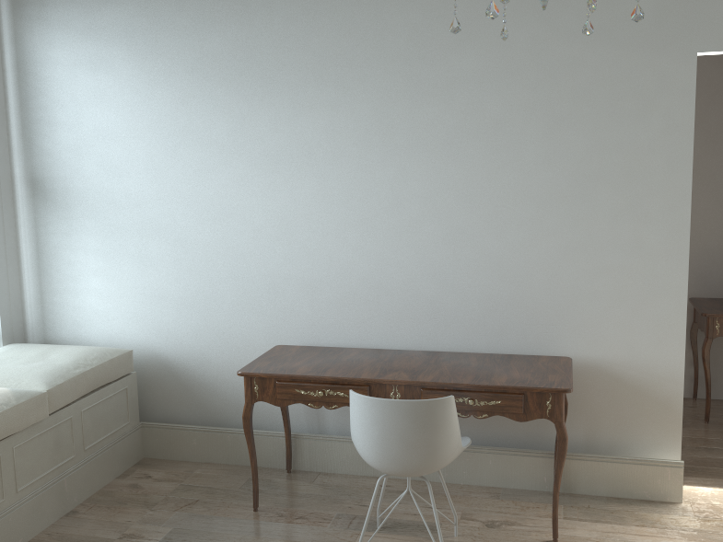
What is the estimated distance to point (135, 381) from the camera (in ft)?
14.2

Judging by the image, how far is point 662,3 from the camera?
11.7ft

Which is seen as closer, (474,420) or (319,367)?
(319,367)

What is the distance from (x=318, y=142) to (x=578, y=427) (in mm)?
1861

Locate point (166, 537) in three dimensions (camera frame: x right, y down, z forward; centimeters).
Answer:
(-84, 114, 346)

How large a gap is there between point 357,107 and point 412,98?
0.27 metres

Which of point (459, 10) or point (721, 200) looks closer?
point (459, 10)

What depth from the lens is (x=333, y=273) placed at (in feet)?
13.4

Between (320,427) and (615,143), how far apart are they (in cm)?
200

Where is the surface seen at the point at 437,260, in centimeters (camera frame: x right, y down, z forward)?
(36, -5, 396)

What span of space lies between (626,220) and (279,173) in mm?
1668

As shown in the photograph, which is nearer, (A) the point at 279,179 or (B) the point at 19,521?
(B) the point at 19,521

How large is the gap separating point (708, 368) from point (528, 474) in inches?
60.9

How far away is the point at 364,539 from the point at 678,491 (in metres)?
1.47

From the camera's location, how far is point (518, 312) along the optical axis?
390cm

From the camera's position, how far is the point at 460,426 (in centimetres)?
405

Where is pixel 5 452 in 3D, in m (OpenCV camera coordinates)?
(-1.46, 0.75, 3.30)

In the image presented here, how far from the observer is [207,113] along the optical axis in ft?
13.6

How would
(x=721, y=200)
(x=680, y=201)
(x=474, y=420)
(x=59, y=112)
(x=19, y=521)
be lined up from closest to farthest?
(x=19, y=521)
(x=680, y=201)
(x=474, y=420)
(x=59, y=112)
(x=721, y=200)

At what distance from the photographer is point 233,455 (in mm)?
4273

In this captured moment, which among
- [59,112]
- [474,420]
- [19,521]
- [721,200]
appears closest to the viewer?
[19,521]

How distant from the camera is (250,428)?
3651mm

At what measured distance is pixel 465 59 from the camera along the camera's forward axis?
3.80 m
